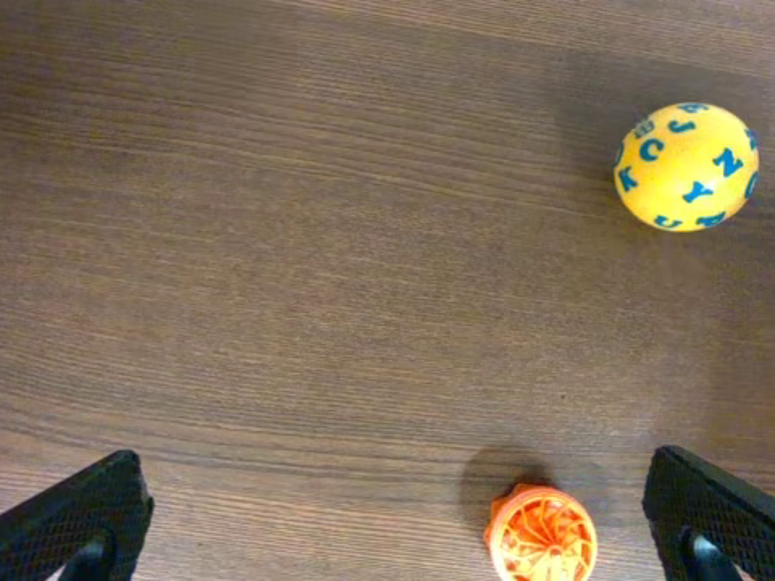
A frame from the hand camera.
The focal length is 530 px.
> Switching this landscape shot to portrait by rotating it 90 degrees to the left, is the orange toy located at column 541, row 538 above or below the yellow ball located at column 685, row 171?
Below
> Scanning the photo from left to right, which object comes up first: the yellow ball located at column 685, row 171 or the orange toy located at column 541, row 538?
The orange toy
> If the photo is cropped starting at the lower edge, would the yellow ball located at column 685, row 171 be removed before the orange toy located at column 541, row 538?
No
